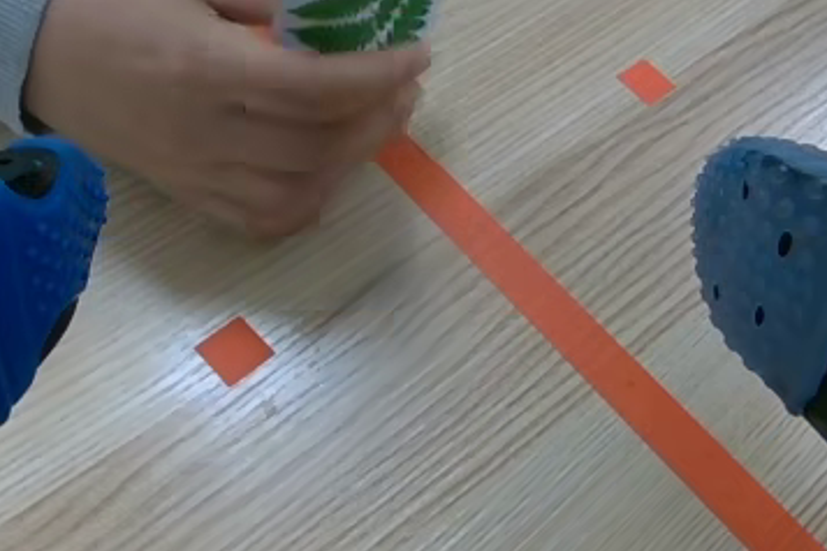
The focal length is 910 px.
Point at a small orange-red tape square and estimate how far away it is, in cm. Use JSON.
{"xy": [235, 350], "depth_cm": 31.6}
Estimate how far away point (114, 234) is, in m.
0.341
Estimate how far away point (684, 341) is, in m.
0.322
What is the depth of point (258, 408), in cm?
30.4
